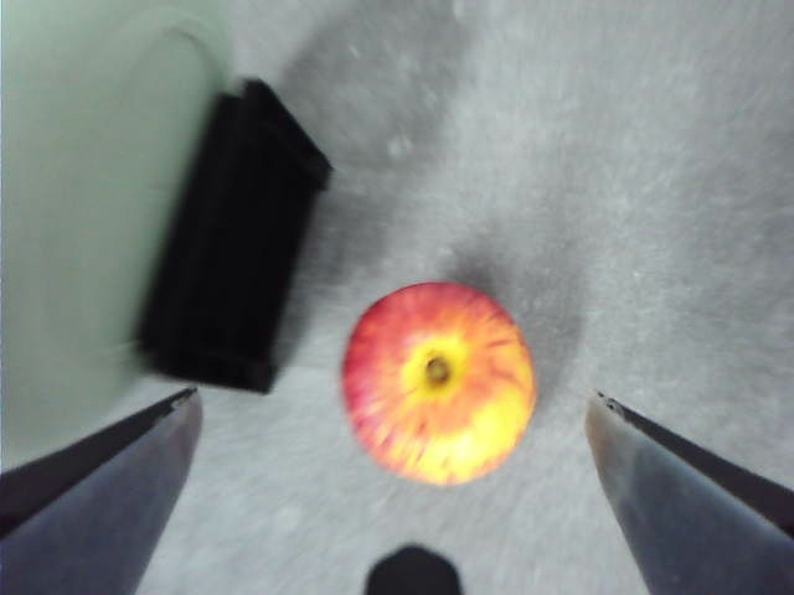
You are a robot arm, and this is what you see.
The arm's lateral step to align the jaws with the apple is 0.011 m right.
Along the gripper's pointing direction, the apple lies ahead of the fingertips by 0.050 m.
